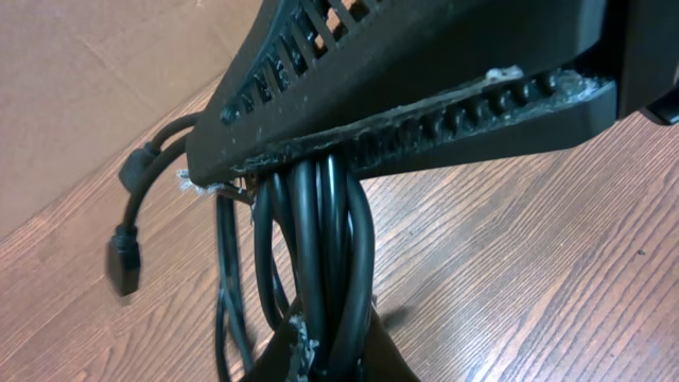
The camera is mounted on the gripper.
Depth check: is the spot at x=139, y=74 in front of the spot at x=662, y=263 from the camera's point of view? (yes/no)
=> No.
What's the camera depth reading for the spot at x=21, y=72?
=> Roughly 392 millimeters.
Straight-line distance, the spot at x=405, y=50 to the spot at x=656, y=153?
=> Roughly 505 millimeters.
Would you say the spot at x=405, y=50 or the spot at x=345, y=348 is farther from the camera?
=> The spot at x=345, y=348.
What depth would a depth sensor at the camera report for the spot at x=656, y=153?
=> Roughly 397 millimeters.
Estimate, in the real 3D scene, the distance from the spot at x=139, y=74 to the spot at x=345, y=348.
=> Roughly 536 millimeters.
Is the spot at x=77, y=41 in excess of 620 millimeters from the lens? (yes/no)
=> No.
